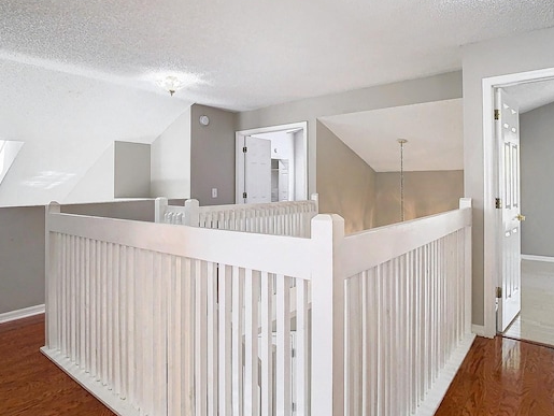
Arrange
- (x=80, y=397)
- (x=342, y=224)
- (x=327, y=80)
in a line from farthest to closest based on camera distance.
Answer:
1. (x=327, y=80)
2. (x=80, y=397)
3. (x=342, y=224)

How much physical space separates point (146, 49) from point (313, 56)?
4.31 ft

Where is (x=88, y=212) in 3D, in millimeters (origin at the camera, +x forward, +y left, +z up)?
(3471, 1807, -39)

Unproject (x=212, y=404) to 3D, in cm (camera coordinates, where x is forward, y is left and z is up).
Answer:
(143, 25, -75)

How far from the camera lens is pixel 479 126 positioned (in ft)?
9.34

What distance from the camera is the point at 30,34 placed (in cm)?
240

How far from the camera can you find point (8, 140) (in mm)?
3700

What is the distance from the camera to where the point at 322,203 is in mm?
4662

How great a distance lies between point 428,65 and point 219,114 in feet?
8.74

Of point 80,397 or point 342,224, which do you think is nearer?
point 342,224

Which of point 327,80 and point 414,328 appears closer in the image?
point 414,328

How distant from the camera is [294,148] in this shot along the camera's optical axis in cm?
700

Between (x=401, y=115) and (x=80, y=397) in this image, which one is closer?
(x=80, y=397)

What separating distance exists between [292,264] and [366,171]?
4.66 metres

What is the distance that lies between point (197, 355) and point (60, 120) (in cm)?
346

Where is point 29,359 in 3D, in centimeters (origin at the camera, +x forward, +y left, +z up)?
(235, 159, -97)

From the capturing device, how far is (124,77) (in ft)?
11.2

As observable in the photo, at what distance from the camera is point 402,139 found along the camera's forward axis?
15.1 feet

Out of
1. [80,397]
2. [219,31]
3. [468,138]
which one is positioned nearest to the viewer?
[80,397]

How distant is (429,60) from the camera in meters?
3.16

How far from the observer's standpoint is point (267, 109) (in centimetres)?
480

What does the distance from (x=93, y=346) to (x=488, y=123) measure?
3.04 metres

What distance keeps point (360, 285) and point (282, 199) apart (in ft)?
19.9
